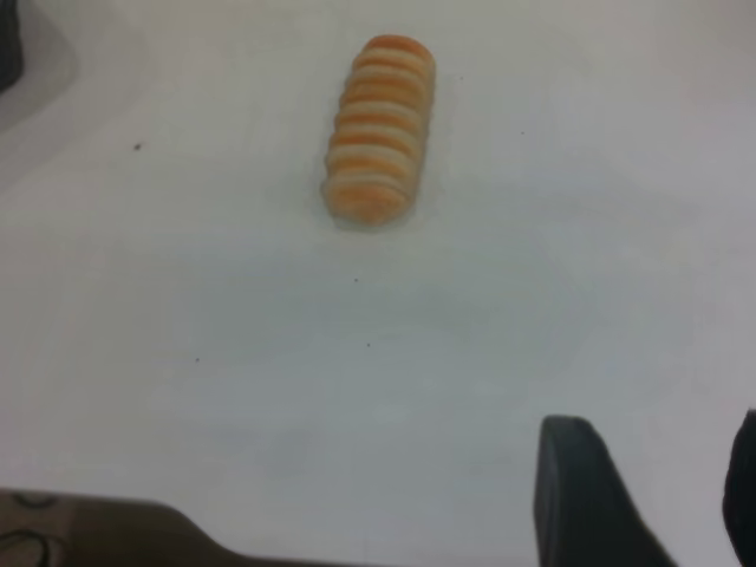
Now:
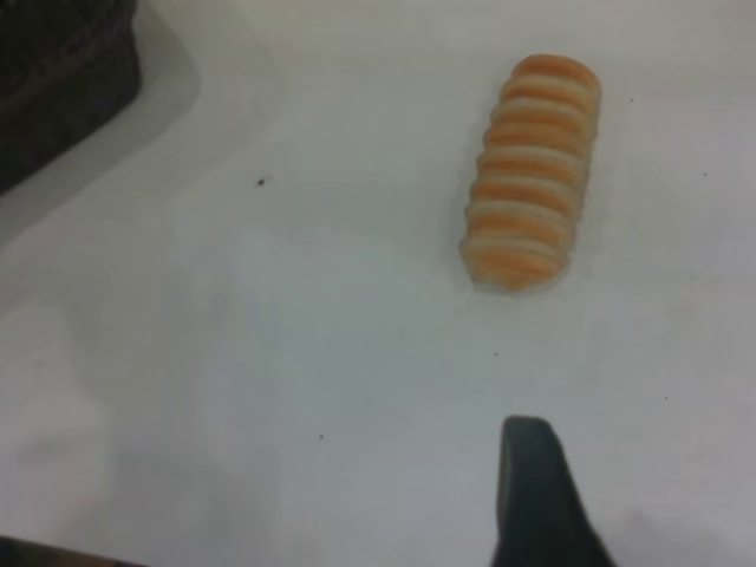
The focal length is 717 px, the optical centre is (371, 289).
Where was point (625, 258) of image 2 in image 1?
[462, 198]
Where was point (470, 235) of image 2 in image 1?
[330, 177]
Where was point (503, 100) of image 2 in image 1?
[355, 70]
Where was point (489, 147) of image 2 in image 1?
[344, 106]
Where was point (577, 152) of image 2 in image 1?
[416, 108]
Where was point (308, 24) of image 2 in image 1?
[183, 18]
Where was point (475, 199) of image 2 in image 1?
[333, 147]
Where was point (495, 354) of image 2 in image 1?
[357, 281]
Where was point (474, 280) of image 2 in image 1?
[336, 221]
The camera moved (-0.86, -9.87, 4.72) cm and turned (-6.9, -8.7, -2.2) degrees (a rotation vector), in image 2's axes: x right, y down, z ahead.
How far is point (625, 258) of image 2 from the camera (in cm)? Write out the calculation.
Same point in image 1: (462, 198)
Lens distortion: small
Without the rotation = (462, 198) rotated by (6.9, 8.7, 2.2) degrees = (585, 110)
Shift in y = 110 - 258 = -148 px
Pixels from centre = 110 - 289 = -179 px
Depth = (focal length * move down - pixels from centre * move ahead) / shift = (717 * (-9.87) - (-179) * 4.72) / (-148) = (-7076.79 - (-844.88)) / (-148) = -6231.91 / (-148) = 42.1 cm
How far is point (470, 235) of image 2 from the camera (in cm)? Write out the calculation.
Same point in image 1: (330, 177)
Lens distortion: small
Without the rotation = (330, 177) rotated by (6.9, 8.7, 2.2) degrees = (446, 86)
Shift in y = 86 - 235 = -149 px
Pixels from centre = 86 - 289 = -203 px
Depth = (focal length * move down - pixels from centre * move ahead) / shift = (717 * (-9.87) - (-203) * 4.72) / (-149) = (-7076.79 - (-958.16)) / (-149) = -6118.63 / (-149) = 41.1 cm
